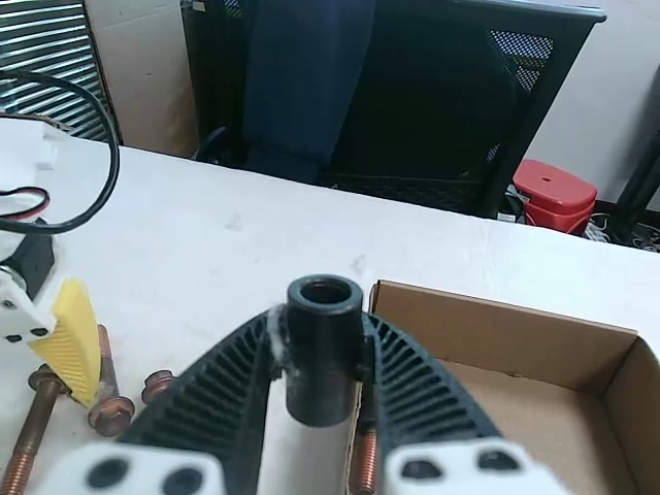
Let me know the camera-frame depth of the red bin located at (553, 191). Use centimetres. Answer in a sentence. The camera is separated from the red bin located at (553, 191) by 167.5 centimetres.
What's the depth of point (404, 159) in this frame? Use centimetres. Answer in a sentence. Seen from the camera, point (404, 159) lies at a depth of 69.9 centimetres.
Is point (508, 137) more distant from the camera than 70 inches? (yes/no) No.
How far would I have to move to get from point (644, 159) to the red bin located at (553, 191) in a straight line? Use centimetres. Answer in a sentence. Going straight from point (644, 159) to the red bin located at (553, 191) covers 111.8 centimetres.
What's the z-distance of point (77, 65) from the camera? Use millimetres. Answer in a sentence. Measured from the camera, point (77, 65) is 1192 millimetres away.
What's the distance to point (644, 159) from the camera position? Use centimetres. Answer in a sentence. From the lens, point (644, 159) is about 240.8 centimetres away.
